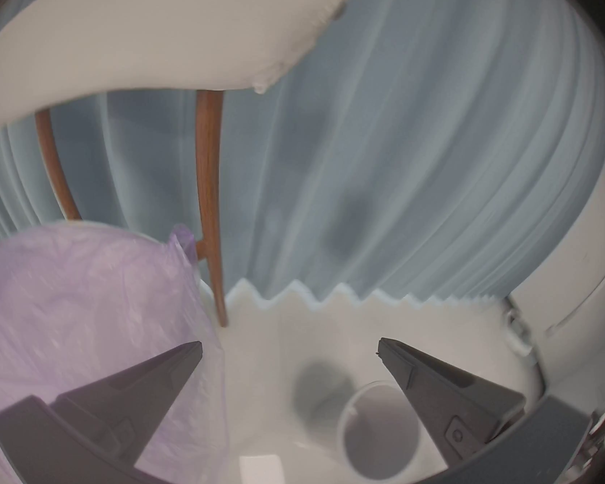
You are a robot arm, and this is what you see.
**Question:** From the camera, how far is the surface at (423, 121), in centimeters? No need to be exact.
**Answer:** About 30 centimeters

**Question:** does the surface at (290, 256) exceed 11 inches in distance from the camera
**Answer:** Yes

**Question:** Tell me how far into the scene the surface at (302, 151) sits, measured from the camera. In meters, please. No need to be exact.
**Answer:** About 0.32 meters

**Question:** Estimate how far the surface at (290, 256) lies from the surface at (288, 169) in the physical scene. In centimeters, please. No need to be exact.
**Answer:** About 22 centimeters

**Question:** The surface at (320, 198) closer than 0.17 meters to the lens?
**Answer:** No

